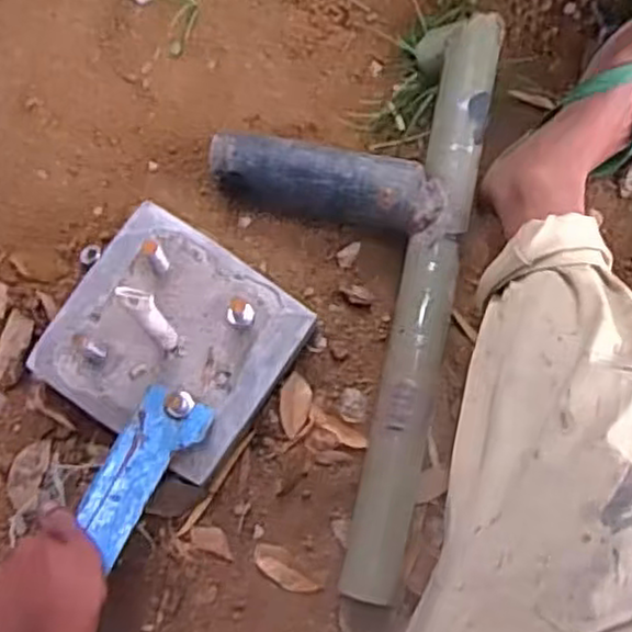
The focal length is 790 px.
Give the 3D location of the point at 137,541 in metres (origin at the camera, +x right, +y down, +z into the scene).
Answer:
(-0.173, 0.219, 0.776)

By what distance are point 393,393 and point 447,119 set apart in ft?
0.958

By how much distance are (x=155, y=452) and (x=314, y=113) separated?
0.442 metres

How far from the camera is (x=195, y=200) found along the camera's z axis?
0.897 meters

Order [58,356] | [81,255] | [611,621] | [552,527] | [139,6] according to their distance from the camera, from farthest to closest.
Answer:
[139,6] → [81,255] → [58,356] → [552,527] → [611,621]

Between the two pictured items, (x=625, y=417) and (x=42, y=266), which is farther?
(x=42, y=266)

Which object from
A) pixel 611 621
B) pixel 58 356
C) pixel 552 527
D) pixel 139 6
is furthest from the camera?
pixel 139 6

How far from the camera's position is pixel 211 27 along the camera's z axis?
955 millimetres

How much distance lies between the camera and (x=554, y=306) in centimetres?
64.4

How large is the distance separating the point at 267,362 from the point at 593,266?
0.310m

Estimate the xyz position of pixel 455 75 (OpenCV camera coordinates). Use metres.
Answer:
(0.148, -0.254, 0.831)

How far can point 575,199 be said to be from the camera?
762mm

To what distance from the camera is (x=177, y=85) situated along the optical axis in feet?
3.082

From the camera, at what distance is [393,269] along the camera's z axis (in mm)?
844

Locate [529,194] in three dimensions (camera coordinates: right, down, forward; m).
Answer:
(0.207, -0.118, 0.763)

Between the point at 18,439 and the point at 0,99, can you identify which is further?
the point at 0,99

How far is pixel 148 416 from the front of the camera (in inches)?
28.07

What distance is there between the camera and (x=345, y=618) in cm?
76.7

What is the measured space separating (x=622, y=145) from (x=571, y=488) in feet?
1.443

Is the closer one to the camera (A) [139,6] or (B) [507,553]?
(B) [507,553]

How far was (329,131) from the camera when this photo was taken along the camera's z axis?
3.006 ft

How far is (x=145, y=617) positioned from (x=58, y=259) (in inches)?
15.29

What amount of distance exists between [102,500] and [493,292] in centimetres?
39.5
